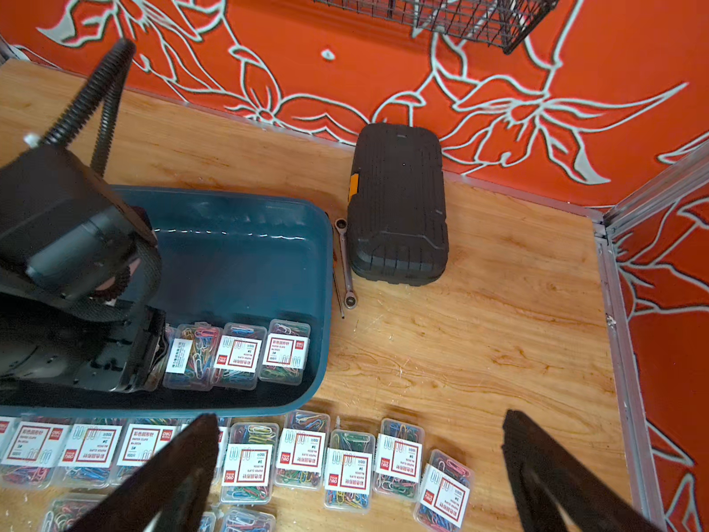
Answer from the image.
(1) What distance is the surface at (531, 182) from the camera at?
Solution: 21.7 inches
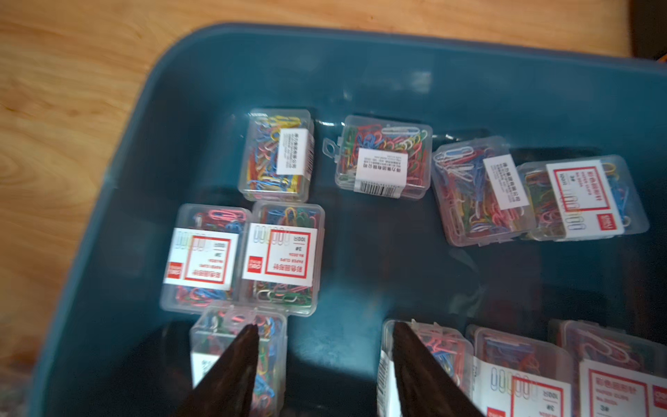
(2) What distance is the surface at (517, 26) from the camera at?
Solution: 8.8 inches
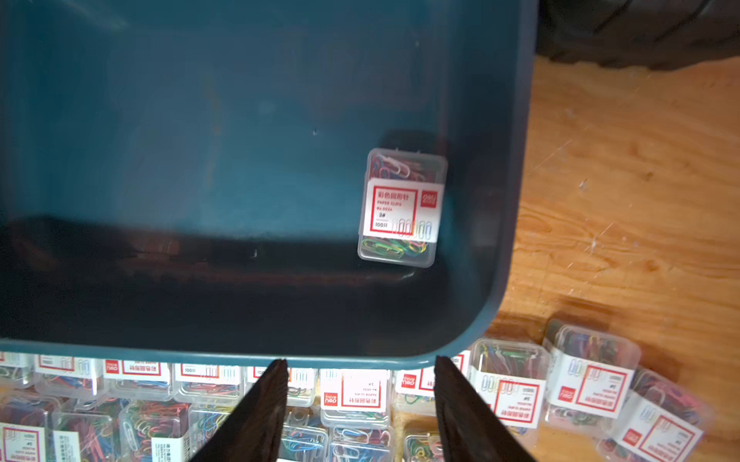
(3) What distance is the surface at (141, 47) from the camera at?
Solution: 7.4 inches
